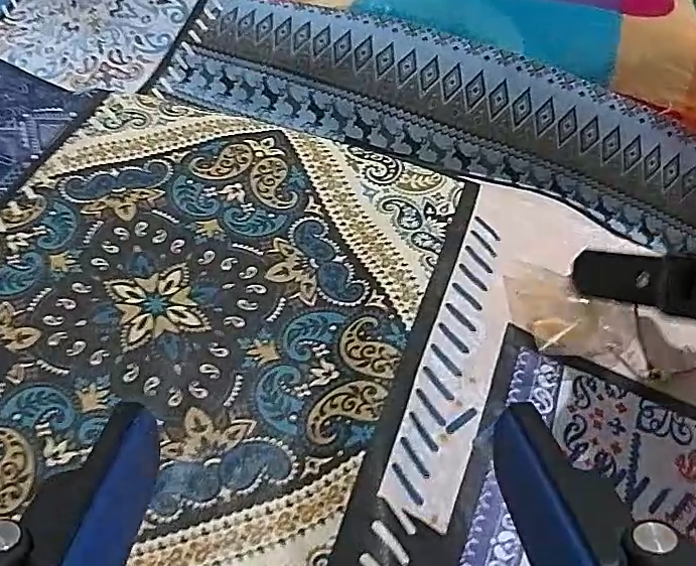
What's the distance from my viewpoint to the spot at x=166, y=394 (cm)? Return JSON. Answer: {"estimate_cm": 18.4}
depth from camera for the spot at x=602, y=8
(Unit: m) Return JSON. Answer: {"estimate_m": 0.329}
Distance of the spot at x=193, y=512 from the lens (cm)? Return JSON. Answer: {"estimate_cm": 16.2}
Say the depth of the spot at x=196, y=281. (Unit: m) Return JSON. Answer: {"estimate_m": 0.213}
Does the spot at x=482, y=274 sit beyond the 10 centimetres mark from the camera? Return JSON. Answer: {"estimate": true}
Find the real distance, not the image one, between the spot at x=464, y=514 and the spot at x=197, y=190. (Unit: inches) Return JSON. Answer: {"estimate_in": 6.2}
